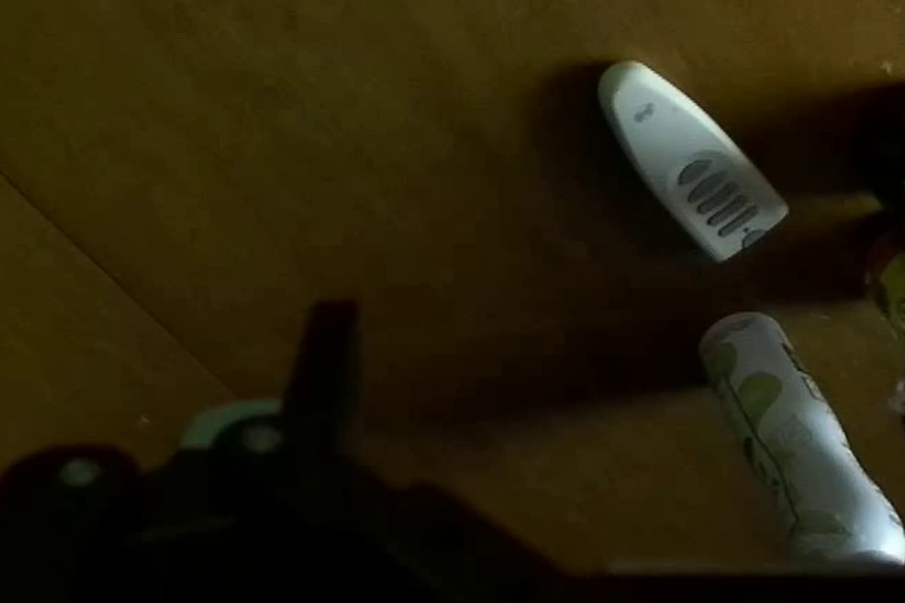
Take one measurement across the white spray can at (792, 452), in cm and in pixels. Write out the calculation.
Real size ≈ 5.2 cm
Edge pixels: (753, 471), (842, 429)
Size in pixels = √((842 − 753)² + (471 − 429)²) = 98 px
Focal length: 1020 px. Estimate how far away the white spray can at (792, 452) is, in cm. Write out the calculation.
Distance from the camera = focal length × real size ÷ size in pixels = 1020 × 5.2 ÷ 98 = 54.1 cm
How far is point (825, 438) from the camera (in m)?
0.53
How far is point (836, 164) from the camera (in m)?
0.57
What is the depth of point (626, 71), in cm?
51.8
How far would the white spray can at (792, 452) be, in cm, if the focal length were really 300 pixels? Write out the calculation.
Distance from the camera = focal length × real size ÷ size in pixels = 300 × 5.2 ÷ 98 = 15.9 cm
